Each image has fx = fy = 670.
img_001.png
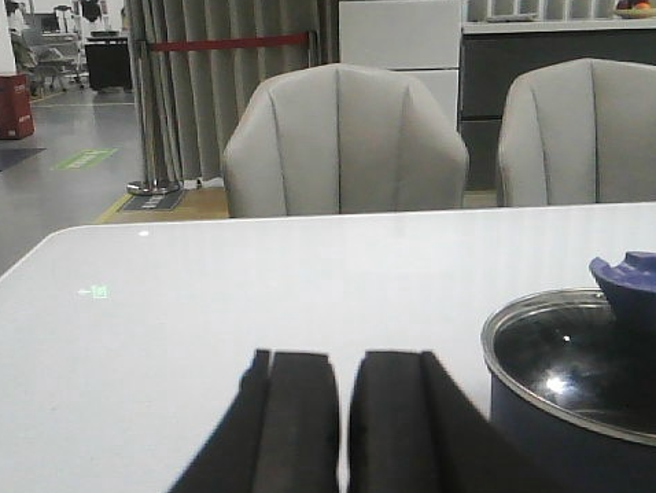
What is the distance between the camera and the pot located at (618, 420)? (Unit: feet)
Roughly 1.0 ft.
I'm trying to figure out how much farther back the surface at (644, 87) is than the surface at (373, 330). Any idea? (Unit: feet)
The gap is 2.3 ft.
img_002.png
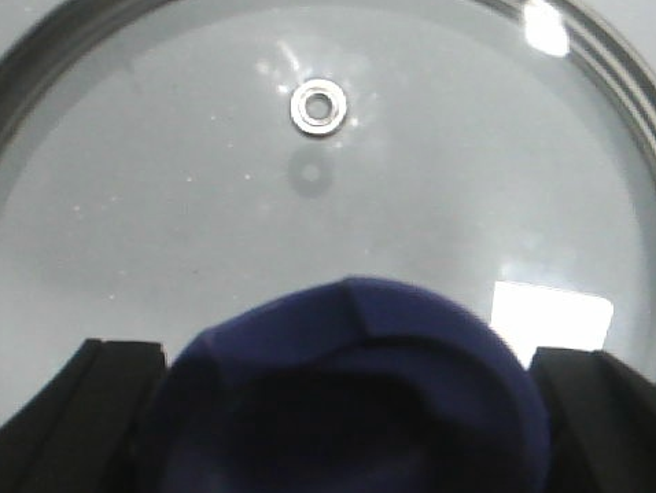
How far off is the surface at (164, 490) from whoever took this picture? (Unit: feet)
Somewhere near 0.3 ft.
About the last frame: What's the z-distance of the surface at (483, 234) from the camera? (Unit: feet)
The depth is 0.5 ft.
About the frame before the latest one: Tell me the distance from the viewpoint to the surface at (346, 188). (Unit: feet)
Looks like 4.3 ft.
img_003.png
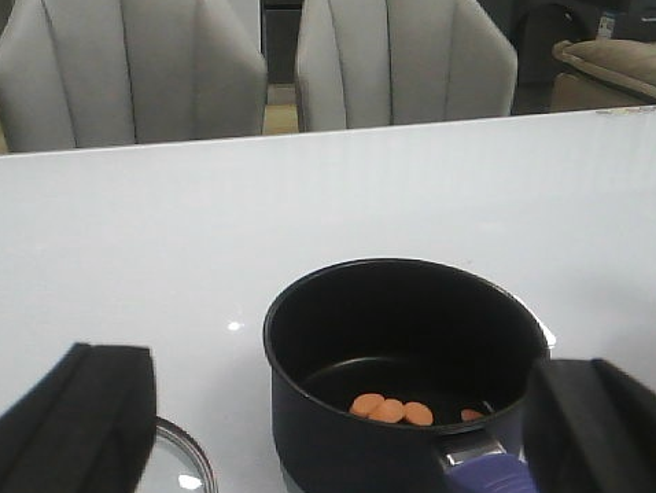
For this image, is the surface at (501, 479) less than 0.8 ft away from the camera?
no
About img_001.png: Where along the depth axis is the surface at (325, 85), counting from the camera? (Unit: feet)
It's 4.3 ft away.
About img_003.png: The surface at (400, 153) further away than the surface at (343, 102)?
no
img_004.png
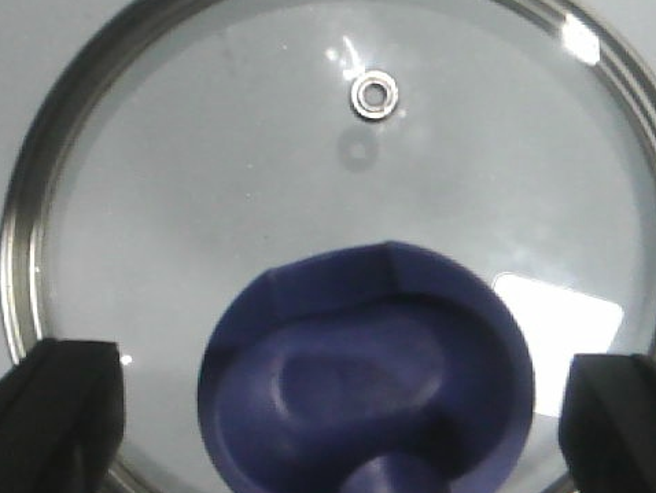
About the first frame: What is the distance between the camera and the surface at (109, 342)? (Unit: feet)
Looks like 1.9 ft.
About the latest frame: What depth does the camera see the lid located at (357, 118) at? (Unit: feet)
0.5 ft or so.
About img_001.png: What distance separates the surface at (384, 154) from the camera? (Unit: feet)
Close to 4.2 ft.
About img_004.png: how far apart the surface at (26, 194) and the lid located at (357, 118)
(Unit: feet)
Roughly 0.3 ft.
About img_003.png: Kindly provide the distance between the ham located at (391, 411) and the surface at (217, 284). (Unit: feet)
Roughly 0.7 ft.
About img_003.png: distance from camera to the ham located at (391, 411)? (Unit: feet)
Roughly 1.5 ft from the viewpoint.
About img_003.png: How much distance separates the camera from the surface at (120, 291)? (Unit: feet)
Looks like 1.9 ft.
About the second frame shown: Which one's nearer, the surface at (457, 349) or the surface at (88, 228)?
The nearer one is the surface at (457, 349).
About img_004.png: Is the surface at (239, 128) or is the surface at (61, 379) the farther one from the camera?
The surface at (239, 128) sits farther back.
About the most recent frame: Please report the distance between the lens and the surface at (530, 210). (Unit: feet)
Roughly 0.6 ft.
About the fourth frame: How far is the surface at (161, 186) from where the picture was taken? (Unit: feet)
Roughly 0.6 ft from the viewpoint.
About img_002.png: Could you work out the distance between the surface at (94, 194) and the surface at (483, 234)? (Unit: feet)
About 0.3 ft, straight-line.
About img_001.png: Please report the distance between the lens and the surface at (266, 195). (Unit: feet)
Approximately 4.1 ft.
